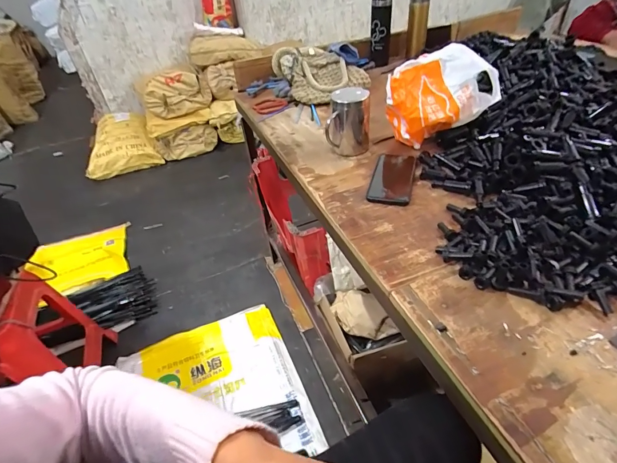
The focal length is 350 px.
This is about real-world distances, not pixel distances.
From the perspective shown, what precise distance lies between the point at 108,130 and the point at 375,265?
2410 mm

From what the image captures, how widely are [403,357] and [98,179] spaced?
2.041 m

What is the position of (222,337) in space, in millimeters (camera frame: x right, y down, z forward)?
(-312, 386, 1256)

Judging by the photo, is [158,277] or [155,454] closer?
[155,454]

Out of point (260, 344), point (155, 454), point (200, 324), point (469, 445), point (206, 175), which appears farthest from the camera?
point (206, 175)

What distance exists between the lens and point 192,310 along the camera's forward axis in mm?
1383

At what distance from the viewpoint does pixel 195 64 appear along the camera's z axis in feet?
6.718

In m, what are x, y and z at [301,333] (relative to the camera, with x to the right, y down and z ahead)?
(-0.024, 0.362, 1.225)

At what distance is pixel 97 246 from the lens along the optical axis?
1.653m

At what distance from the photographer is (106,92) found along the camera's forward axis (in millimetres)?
2207

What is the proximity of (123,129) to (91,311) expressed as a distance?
4.527ft

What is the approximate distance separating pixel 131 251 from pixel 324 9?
1942 mm

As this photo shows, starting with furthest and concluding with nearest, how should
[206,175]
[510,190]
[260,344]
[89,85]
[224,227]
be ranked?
[89,85], [206,175], [224,227], [260,344], [510,190]

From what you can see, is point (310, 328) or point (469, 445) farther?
point (310, 328)

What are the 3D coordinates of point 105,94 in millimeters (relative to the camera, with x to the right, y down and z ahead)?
(-1299, -875, 2225)

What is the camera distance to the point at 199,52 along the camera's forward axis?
1995mm

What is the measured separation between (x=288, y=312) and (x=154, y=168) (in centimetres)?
140.7

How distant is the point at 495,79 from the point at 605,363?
0.496 meters

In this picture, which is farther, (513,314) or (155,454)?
(513,314)

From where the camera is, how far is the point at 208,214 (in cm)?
176.8

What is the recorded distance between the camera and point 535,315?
1.356ft

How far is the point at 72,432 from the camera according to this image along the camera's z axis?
0.983 feet

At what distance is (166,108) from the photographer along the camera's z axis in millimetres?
2005
